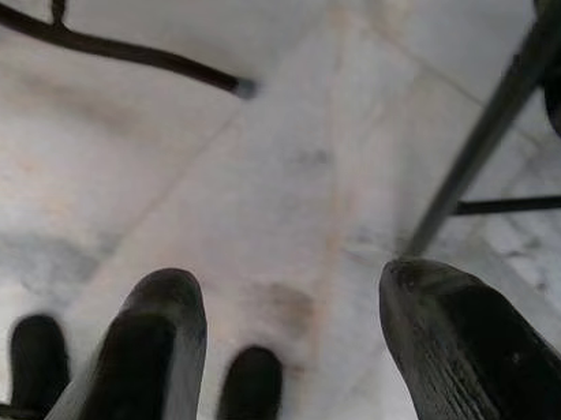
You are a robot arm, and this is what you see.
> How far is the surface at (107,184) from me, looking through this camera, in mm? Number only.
682
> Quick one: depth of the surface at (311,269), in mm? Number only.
670
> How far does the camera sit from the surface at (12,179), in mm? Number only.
685
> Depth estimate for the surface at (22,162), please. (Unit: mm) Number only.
688
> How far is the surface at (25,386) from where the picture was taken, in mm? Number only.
619
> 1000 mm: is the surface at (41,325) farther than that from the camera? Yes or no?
No
